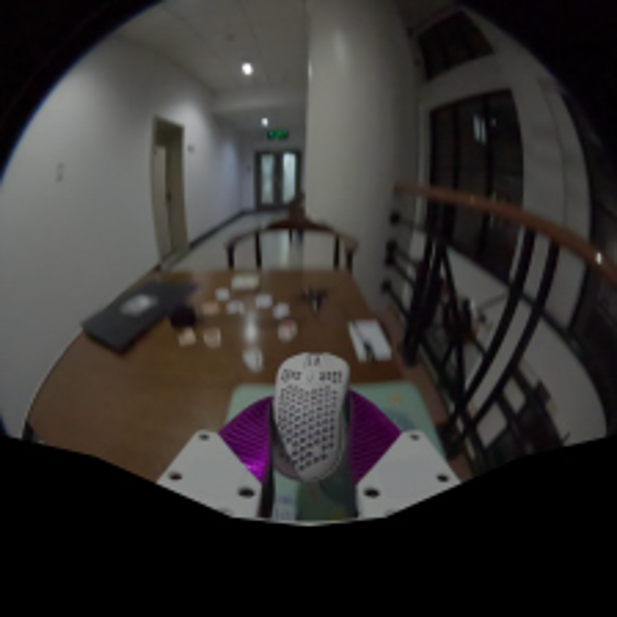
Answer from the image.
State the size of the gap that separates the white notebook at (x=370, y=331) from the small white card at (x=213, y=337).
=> 0.239 m
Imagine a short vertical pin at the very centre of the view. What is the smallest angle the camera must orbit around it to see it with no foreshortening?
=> 30 degrees
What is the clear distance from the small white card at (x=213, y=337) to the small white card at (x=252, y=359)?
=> 0.055 m
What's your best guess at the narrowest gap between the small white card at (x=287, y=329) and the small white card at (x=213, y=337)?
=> 0.111 m
